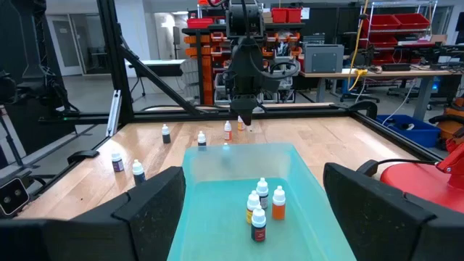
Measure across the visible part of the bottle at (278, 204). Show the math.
True size ≈ 4.9 cm
Endpoints: (277, 219), (280, 186)
Apparent size = √((280 − 277)² + (219 − 186)²) = 33 px
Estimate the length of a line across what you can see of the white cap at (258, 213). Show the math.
True size ≈ 2.6 cm
Endpoints: (258, 205), (258, 227)
Apparent size = 227 − 205 = 22 px
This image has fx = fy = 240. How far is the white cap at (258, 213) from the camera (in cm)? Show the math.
Depth = focal length × true size / apparent size = 240 × 2.6 / 22 = 28.4 cm
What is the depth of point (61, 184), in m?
0.43
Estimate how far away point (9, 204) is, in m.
0.35
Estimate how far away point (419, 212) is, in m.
0.06
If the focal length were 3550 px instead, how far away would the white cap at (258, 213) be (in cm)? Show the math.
Depth = focal length × true size / apparent size = 3550 × 2.6 / 22 = 419.5 cm
